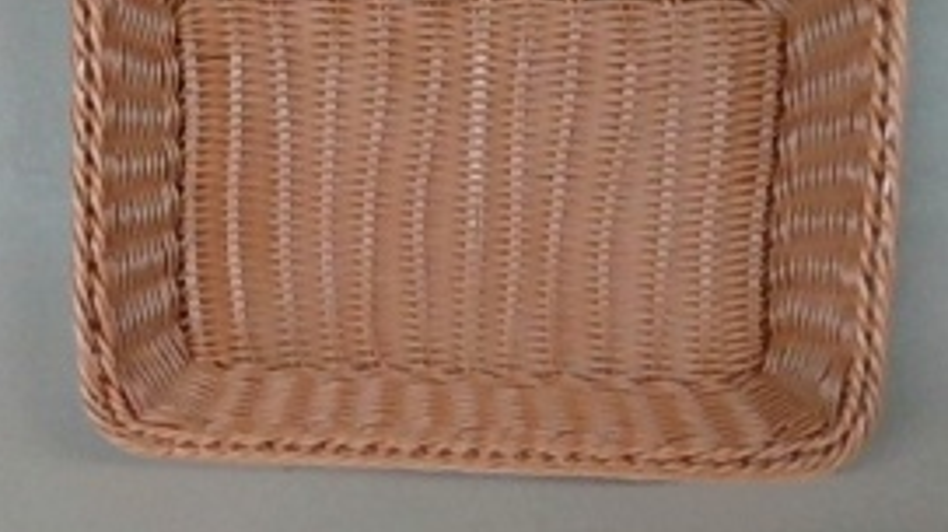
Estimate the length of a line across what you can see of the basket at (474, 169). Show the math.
Actual span ≈ 34.2 cm
Edge pixels: (76, 161), (898, 185)
Span in pixels = √((898 − 76)² + (185 − 161)²) = 822 px
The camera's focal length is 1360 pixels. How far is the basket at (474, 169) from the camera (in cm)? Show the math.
Distance from the camera = focal length × actual span / span in pixels = 1360 × 34.2 / 822 = 56.6 cm
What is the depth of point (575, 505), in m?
0.649
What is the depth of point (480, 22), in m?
0.614
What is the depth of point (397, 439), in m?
0.595
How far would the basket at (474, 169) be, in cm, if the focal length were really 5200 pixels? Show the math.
Distance from the camera = focal length × actual span / span in pixels = 5200 × 34.2 / 822 = 216.4 cm
